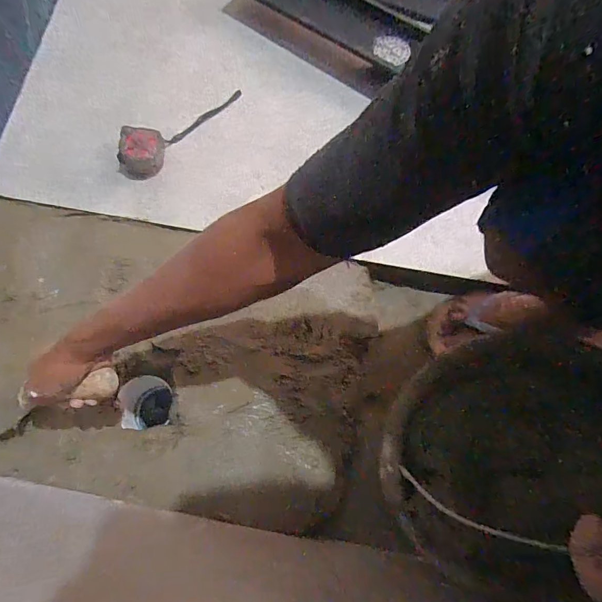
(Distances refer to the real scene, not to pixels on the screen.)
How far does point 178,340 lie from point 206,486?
20.4 cm

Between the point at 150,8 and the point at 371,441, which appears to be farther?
the point at 150,8

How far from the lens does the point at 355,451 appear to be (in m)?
0.539

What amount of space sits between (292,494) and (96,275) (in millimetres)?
429

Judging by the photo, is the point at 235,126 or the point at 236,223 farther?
the point at 235,126

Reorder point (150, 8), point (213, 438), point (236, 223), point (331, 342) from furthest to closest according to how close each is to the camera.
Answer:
point (150, 8) → point (331, 342) → point (213, 438) → point (236, 223)

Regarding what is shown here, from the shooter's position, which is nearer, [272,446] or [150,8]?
[272,446]

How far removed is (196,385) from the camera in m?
0.547

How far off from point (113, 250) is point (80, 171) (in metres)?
0.158

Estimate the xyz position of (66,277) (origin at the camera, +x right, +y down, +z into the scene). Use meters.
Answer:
(-0.358, -0.035, 0.584)

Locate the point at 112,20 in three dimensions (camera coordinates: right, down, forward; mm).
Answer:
(-368, -538, 803)

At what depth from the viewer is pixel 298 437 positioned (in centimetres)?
53.9

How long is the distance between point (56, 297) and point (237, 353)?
0.290 m

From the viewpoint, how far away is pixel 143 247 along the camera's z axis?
610 millimetres

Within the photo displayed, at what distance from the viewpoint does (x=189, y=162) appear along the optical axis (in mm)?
654

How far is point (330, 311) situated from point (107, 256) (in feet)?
1.149

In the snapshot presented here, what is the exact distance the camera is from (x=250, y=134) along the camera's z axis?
696mm

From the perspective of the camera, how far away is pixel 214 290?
376 mm

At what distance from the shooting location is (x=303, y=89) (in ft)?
2.434

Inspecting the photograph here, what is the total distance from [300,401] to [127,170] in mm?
448

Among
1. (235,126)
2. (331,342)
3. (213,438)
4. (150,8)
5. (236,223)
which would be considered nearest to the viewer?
(236,223)

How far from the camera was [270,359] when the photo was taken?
0.569m

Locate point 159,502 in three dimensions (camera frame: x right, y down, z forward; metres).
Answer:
(-0.181, 0.258, 0.474)
